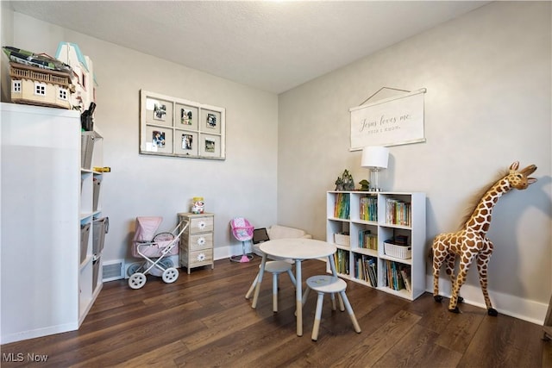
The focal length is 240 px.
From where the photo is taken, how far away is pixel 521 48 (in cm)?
201

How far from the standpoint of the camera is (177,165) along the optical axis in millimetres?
3285

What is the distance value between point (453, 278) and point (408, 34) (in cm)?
257

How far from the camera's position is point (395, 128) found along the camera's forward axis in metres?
2.77

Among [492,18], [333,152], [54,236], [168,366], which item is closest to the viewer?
[168,366]

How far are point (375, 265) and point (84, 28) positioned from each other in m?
4.02

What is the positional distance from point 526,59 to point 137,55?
3981 mm

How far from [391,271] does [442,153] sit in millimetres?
1320

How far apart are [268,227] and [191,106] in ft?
7.56

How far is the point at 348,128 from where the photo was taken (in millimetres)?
3260

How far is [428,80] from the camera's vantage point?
2.52m

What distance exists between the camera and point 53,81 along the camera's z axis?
1.71 metres

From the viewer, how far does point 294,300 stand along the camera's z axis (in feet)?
7.46

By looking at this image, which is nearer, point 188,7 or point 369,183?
point 188,7

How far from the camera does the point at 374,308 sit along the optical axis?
2.12m

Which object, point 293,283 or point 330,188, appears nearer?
point 293,283

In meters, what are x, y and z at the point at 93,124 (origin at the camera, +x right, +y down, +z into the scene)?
(-1.64, -0.54, 2.15)

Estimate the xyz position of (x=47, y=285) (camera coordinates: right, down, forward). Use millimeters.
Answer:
(-1634, 726, 1708)

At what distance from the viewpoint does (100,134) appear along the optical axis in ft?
8.02

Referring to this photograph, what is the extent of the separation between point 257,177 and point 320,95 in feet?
5.43

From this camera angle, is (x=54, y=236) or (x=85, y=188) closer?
(x=54, y=236)

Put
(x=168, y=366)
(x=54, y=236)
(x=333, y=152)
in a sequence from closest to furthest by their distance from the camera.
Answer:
(x=168, y=366), (x=54, y=236), (x=333, y=152)

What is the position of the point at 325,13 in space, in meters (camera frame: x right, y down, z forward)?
(0.48, -1.64, 2.30)
